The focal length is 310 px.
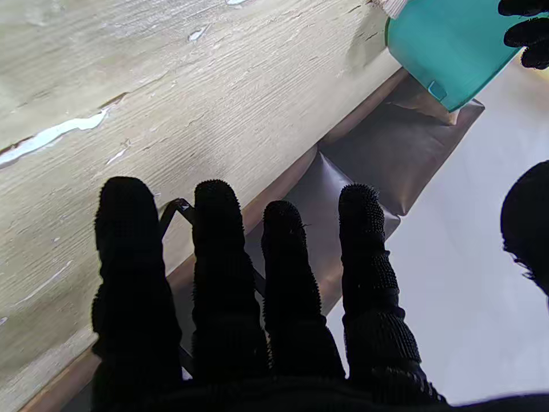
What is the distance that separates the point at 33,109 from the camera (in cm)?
13.0

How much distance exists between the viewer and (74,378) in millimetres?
420

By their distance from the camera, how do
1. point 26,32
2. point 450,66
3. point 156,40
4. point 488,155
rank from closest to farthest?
1. point 26,32
2. point 156,40
3. point 450,66
4. point 488,155

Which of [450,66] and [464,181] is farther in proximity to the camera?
[464,181]

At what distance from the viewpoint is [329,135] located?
1.980 feet

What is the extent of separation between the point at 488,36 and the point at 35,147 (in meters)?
0.426

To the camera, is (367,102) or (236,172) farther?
(367,102)

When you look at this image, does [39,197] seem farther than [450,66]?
No

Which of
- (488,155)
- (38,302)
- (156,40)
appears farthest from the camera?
(488,155)

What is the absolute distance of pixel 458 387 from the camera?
0.464 meters

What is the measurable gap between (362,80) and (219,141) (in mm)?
353

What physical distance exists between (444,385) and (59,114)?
1.883 ft

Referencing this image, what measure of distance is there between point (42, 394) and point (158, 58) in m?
0.462

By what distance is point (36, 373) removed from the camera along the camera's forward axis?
1.154 ft

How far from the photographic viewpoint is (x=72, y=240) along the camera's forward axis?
22.1 centimetres

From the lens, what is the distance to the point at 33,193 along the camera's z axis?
16.4cm

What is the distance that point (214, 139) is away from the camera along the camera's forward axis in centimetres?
27.9

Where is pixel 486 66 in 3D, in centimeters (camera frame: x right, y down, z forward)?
(24.5, -16.2, 34.7)

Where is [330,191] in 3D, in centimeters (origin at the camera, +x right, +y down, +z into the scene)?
(10.3, -2.7, 56.5)

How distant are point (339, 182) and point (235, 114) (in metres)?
0.338

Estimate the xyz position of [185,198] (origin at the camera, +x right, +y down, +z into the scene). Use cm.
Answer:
(-9.0, -0.8, 32.4)

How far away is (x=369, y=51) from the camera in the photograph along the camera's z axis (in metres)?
0.446

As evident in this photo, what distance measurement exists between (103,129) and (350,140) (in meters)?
0.510
